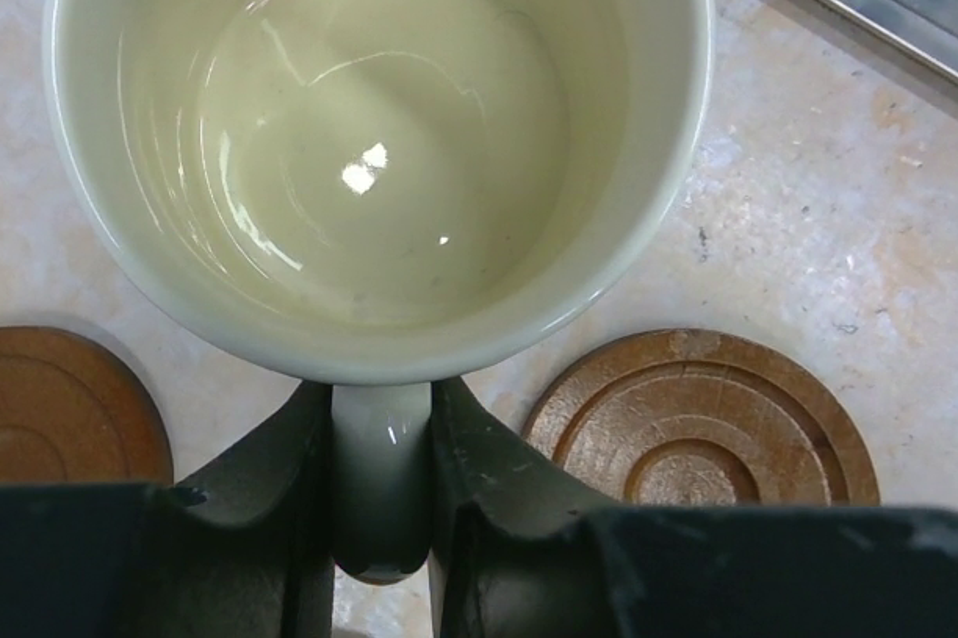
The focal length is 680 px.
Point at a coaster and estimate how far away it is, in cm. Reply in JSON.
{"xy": [687, 421], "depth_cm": 21.0}
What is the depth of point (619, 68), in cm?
10.1
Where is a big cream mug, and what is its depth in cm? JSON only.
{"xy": [379, 89], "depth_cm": 12.1}
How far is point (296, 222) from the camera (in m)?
0.120
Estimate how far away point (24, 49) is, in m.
0.253
